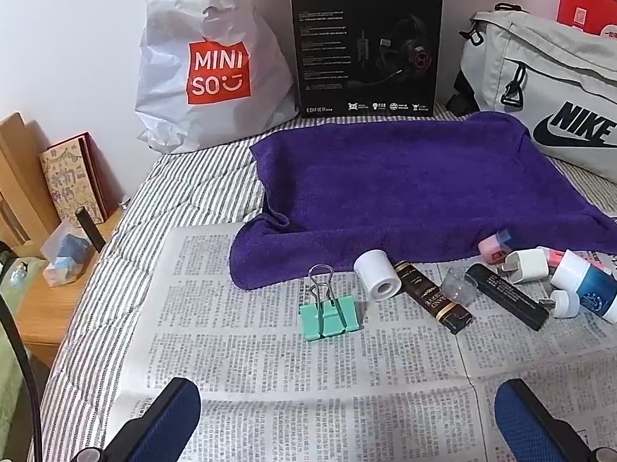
<question>Actual length of the small white roll at (378,275), please. (Unit: centimeters) Just the number.</question>
<answer>4.1</answer>
<question>I'd like to know the distance between the small white roll at (378,275) and the mint binder clip at (329,315). (Unit: centimeters) Just the number.</question>
<answer>4.9</answer>
<question>Measured side to side, is the small white roll at (378,275) larger than 5.3 centimeters? Reply YES or NO.</question>
<answer>NO</answer>
<question>What is the distance between the camera and the black headset box at (365,48)? (Unit: centimeters) Just the number.</question>
<answer>42.5</answer>
<question>Which is the closer of the two, the newspaper at (331,457) or the purple towel at (412,180)?</question>
<answer>newspaper</answer>
<question>Can you tell how far the small white roll at (378,275) is from the camera? (Unit: centimeters) Just the number.</question>
<answer>27.1</answer>
